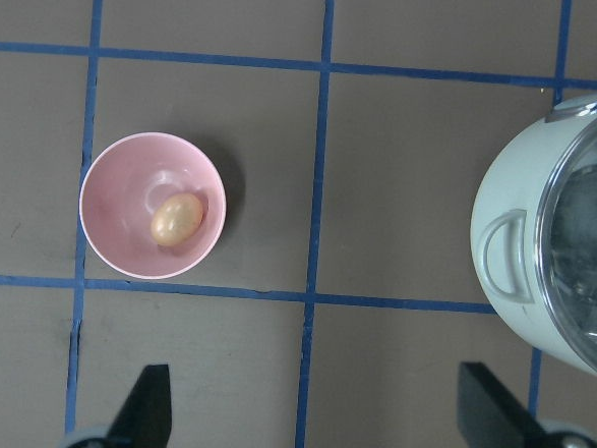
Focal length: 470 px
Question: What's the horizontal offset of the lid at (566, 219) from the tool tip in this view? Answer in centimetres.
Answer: Around 26.2 cm right.

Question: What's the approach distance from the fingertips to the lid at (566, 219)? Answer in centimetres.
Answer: That'd be 28.2 cm.

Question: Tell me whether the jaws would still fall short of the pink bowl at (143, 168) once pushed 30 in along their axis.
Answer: No.

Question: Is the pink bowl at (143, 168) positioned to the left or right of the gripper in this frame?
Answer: Easy: left.

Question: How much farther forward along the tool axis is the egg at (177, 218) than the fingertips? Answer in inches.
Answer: About 11.6 in.

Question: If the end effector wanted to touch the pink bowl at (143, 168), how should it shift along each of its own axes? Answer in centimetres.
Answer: Move 14.2 cm left, 6.1 cm up and 31.5 cm forward.

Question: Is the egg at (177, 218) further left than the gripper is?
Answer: Yes.

